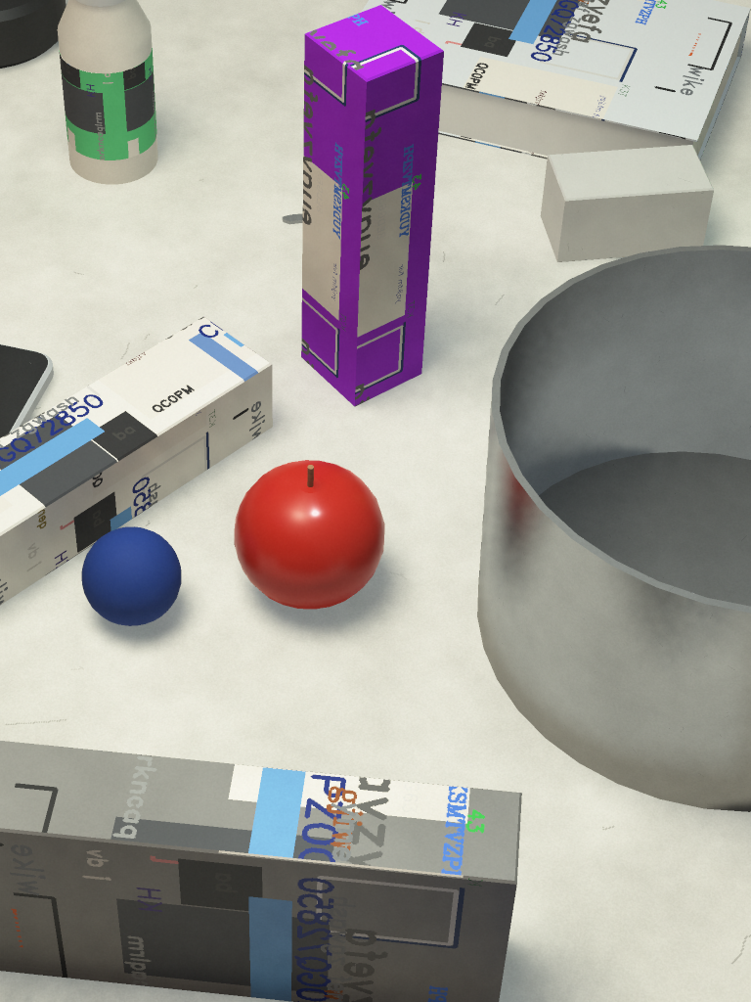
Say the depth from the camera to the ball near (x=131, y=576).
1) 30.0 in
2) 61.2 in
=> 1
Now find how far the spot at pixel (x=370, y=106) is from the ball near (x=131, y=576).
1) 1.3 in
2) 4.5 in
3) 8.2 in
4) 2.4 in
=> 3
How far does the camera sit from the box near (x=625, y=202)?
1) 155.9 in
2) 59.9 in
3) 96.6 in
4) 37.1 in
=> 4
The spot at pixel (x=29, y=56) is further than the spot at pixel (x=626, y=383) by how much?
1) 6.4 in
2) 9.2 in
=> 2
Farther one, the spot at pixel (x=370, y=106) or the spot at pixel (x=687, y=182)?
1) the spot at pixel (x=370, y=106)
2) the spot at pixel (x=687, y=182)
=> 2
